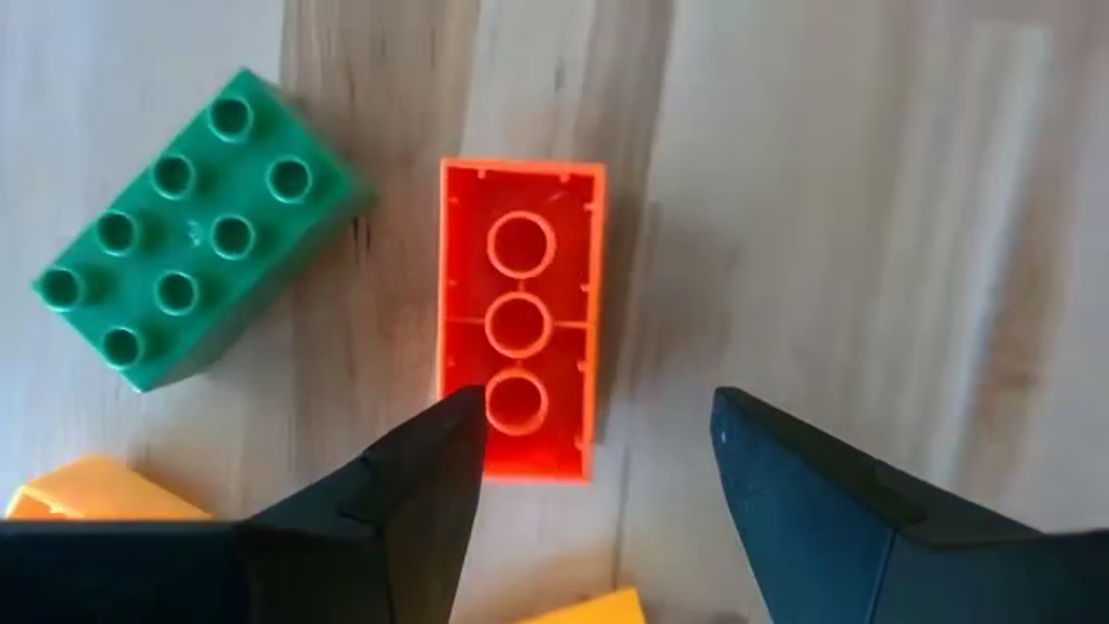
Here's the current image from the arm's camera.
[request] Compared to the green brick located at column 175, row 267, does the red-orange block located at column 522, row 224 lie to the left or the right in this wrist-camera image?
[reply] Right.
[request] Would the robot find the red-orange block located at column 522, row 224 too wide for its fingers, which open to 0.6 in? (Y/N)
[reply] Y.
